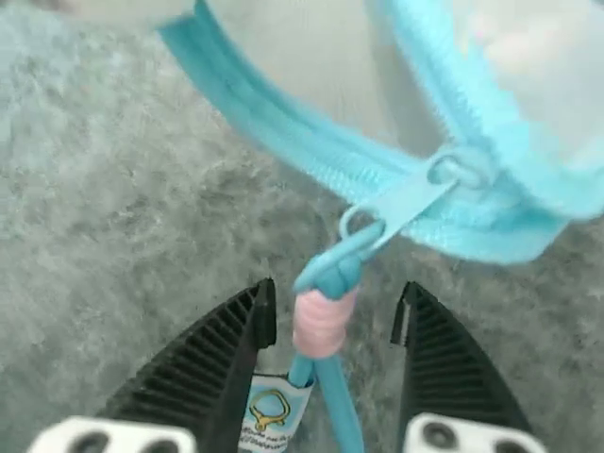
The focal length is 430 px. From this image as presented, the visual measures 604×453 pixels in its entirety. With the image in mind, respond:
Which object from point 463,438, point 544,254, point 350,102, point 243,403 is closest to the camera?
point 463,438

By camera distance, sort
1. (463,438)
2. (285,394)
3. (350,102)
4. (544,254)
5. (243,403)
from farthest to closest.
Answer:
1. (350,102)
2. (544,254)
3. (285,394)
4. (243,403)
5. (463,438)

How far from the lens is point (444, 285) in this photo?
0.574ft

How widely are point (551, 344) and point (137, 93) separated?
21.9 centimetres

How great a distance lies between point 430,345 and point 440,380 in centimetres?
1.3

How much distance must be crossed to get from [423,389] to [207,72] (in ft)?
0.32

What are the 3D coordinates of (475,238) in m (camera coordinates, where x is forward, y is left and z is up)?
(0.107, -0.044, -0.004)

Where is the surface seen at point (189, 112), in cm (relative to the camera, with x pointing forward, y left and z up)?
(21.5, 5.4, 5.5)

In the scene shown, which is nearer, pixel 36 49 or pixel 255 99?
pixel 255 99

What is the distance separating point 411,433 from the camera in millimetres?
74

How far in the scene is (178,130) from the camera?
211 mm

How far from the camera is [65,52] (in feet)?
0.77

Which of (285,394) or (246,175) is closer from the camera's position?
(285,394)

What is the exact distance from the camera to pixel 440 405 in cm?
8.4

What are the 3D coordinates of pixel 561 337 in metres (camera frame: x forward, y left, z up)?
(0.165, -0.102, -0.044)

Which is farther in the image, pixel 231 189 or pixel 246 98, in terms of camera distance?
pixel 231 189

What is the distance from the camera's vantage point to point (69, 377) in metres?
0.17

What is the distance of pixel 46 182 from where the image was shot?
0.672ft

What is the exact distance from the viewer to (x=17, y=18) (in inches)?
9.68

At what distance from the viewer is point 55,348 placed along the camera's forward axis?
176 millimetres

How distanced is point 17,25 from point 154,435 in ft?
0.87

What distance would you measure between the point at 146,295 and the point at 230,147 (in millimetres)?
78

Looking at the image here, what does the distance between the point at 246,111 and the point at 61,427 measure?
0.289 ft
